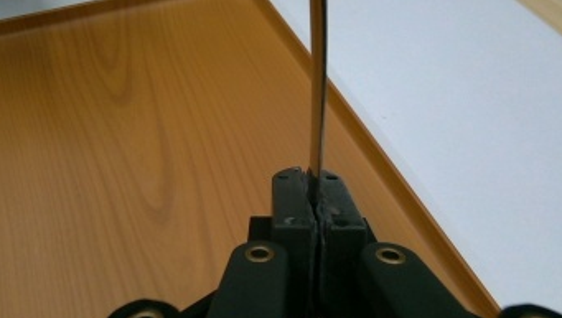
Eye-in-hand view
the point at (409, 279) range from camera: 64 millimetres
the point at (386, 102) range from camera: 281 millimetres
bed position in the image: Bed not found
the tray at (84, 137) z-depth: 240 millimetres
